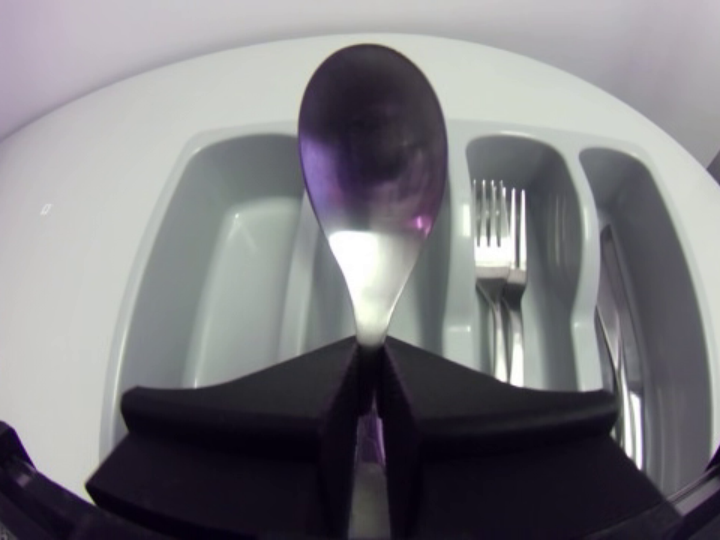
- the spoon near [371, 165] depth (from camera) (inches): 3.1
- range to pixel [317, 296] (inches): 5.3
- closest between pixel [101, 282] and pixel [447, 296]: pixel [447, 296]
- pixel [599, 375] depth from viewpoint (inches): 5.0
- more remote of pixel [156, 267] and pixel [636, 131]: pixel [636, 131]
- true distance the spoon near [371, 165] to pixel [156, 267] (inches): 5.0
